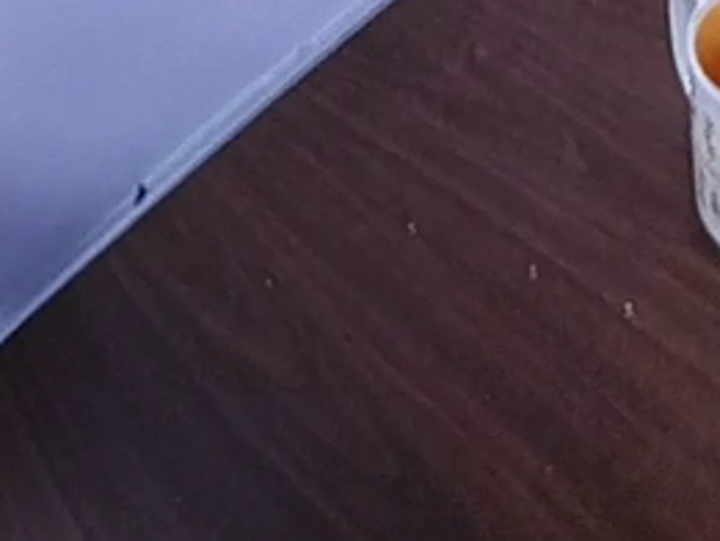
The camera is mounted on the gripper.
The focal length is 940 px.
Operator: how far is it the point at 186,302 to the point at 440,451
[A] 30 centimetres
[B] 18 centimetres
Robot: [B] 18 centimetres
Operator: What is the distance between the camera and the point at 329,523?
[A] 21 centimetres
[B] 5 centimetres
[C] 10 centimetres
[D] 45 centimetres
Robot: [D] 45 centimetres
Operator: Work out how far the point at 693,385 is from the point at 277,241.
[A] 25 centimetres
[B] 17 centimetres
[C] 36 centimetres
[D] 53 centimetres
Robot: [A] 25 centimetres
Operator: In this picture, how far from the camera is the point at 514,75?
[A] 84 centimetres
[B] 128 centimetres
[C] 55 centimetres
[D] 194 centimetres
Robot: [C] 55 centimetres
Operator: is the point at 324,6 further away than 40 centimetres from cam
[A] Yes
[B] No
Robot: [A] Yes
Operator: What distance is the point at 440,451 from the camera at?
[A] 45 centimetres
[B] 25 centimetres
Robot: [A] 45 centimetres
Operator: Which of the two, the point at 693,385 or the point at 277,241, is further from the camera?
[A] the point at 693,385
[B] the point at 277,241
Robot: [B] the point at 277,241
